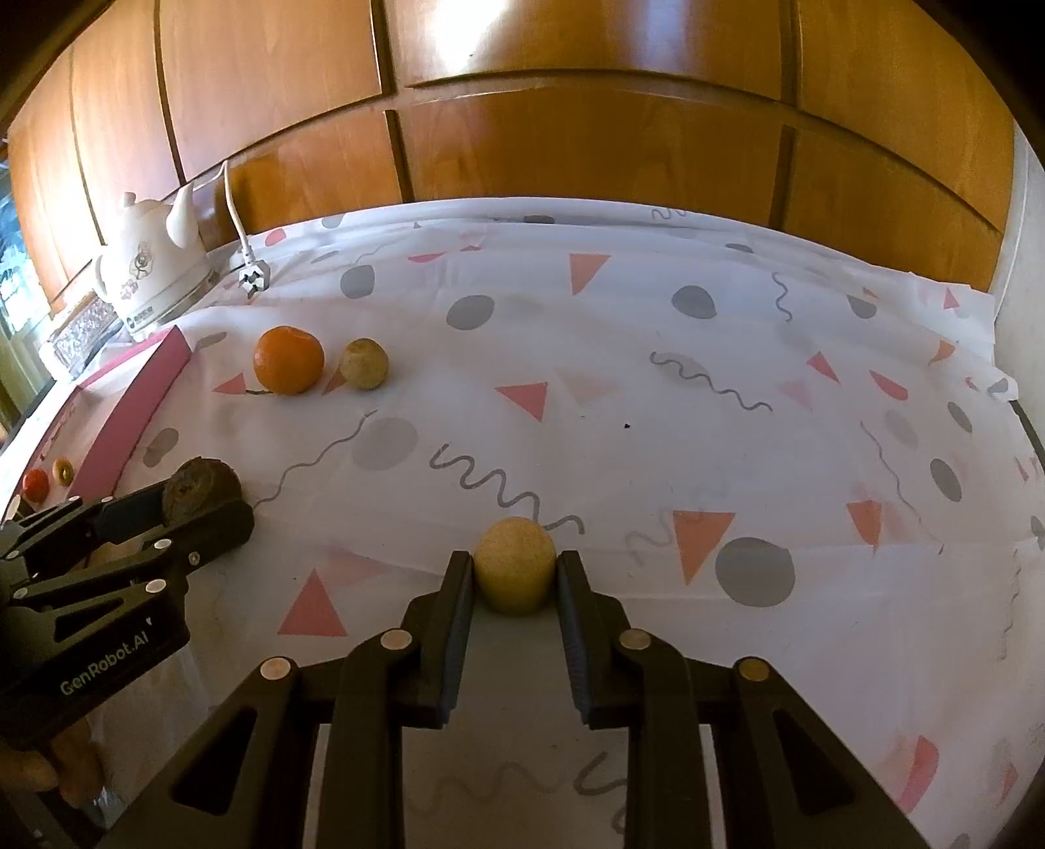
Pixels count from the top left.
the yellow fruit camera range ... 10.8cm
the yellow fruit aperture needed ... 2.4cm
